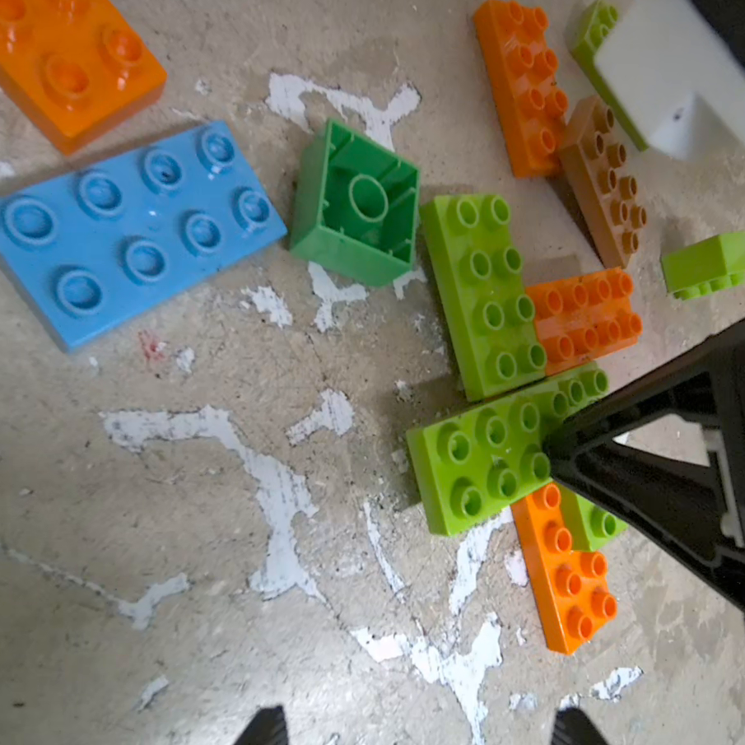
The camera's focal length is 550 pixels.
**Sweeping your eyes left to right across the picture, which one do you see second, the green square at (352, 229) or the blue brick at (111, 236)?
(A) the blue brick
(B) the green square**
B

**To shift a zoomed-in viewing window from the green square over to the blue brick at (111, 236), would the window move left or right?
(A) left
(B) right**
A

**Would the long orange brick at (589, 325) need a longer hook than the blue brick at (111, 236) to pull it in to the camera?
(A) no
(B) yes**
B

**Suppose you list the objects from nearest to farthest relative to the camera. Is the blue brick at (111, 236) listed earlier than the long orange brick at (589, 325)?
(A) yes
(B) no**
A

